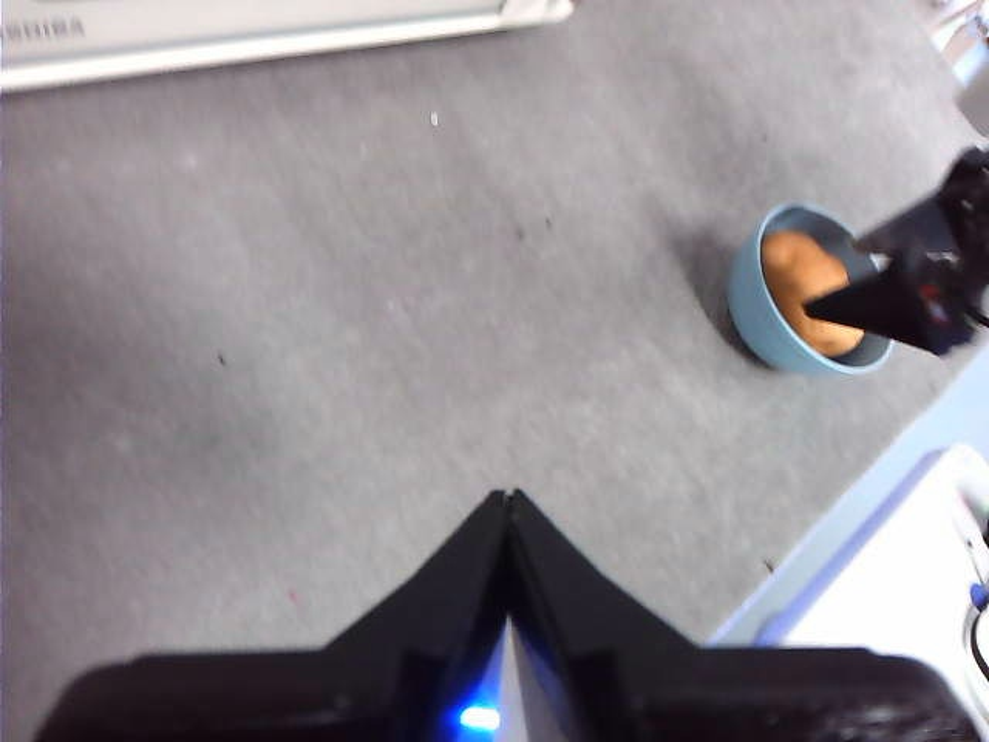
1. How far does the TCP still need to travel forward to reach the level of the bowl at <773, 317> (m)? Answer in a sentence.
For the fingertips to be even with the bowl at <773, 317>, the arm must advance 0.306 meters.
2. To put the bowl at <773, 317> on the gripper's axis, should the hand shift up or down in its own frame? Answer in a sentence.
In the tool frame, the vertical direction toward the bowl at <773, 317> is down.
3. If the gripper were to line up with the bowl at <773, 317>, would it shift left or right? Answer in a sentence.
To center on the bowl at <773, 317>, the arm must translate right.
